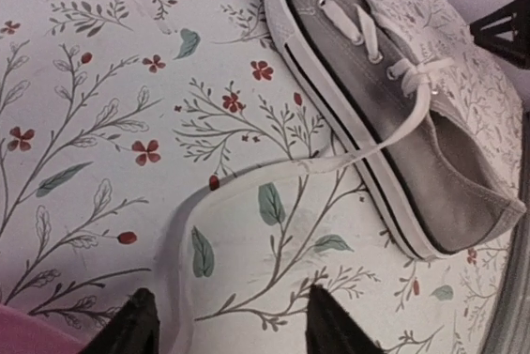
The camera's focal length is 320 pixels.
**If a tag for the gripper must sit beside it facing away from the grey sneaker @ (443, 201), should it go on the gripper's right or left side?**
left

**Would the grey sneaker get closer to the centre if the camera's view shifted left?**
no

